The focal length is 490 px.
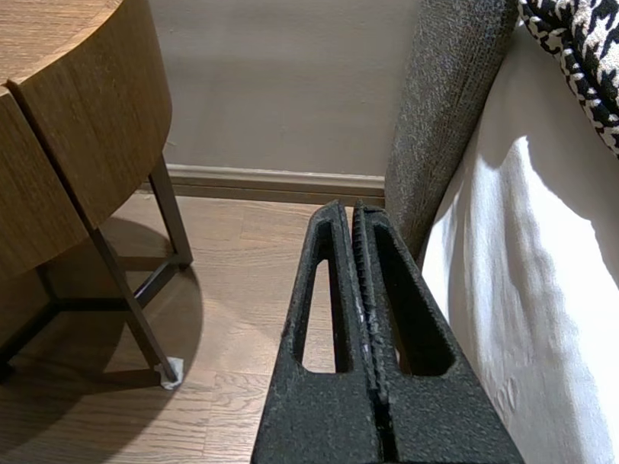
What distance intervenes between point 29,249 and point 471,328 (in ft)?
1.11

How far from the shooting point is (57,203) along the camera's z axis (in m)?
0.36

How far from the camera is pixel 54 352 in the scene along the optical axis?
2.557 ft

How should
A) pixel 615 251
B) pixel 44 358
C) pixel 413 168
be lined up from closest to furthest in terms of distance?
pixel 615 251 < pixel 413 168 < pixel 44 358

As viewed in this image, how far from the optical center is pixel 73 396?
735 millimetres

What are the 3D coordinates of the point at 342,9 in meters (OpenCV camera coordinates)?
(0.042, -0.287, 0.631)

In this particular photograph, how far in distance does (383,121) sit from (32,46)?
1.786ft

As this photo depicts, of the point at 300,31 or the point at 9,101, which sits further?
the point at 300,31

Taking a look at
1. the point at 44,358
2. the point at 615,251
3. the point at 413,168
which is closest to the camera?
the point at 615,251

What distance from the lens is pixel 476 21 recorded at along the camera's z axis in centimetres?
34.3

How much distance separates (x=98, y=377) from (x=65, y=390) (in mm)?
50

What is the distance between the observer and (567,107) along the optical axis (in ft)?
0.95

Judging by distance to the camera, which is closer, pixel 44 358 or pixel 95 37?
pixel 95 37

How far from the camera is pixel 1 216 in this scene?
0.33 m

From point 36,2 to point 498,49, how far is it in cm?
33.8

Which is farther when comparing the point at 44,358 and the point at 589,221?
the point at 44,358

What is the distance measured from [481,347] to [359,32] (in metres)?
0.47

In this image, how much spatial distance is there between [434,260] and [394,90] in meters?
0.33

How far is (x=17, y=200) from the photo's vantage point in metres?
0.33

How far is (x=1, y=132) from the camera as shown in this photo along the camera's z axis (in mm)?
298

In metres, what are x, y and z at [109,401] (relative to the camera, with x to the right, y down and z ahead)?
(-0.304, 0.257, 0.733)

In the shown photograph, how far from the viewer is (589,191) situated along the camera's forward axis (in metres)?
0.26

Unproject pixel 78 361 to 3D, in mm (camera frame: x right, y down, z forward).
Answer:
(-371, 208, 771)
